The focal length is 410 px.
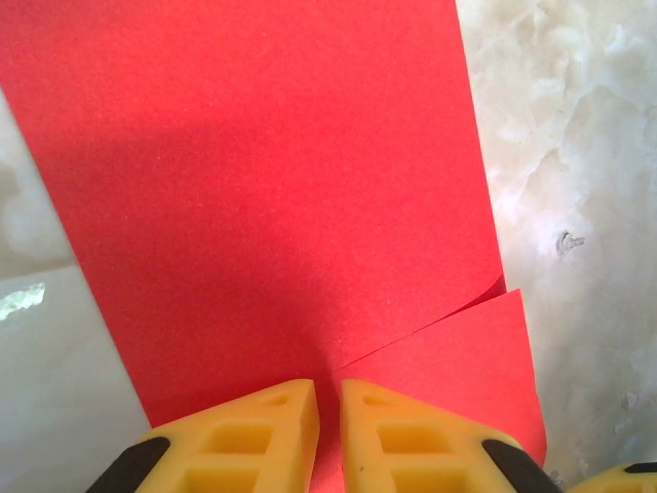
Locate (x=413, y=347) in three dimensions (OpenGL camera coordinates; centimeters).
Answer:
(2.4, -2.6, -10.6)

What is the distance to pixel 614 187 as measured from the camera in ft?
0.465

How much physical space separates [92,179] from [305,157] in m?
0.043

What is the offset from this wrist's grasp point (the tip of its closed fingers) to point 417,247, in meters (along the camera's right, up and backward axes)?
(0.024, 0.035, -0.012)

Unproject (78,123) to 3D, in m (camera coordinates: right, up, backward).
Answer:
(-0.044, 0.023, -0.072)

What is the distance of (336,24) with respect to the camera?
9.2 centimetres

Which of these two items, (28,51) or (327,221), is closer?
(28,51)

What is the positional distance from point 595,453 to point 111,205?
0.175 metres

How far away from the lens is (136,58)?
0.246 feet

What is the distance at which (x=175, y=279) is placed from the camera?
80mm

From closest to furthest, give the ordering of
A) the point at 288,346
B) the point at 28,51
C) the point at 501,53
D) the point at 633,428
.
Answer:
the point at 28,51
the point at 288,346
the point at 501,53
the point at 633,428

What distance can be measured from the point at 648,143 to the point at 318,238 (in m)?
0.140

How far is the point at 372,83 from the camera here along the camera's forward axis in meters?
0.097

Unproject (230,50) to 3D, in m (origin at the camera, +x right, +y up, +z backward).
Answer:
(-0.019, 0.041, -0.082)

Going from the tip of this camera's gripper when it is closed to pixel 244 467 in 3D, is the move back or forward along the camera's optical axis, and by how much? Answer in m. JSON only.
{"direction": "back", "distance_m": 0.036}

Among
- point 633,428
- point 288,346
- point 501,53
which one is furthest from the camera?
point 633,428

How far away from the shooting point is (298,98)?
0.293 feet

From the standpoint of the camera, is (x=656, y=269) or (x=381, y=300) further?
(x=656, y=269)

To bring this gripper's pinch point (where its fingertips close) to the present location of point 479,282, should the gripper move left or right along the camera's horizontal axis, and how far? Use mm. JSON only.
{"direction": "right", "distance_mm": 44}

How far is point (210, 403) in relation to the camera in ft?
0.277

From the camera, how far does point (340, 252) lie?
96 mm

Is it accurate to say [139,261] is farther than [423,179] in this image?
No

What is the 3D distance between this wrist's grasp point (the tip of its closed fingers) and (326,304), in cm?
2.2

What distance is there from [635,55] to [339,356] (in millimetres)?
152

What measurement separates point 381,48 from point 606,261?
4.34 inches

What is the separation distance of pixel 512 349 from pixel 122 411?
0.107m

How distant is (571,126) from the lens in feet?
0.427
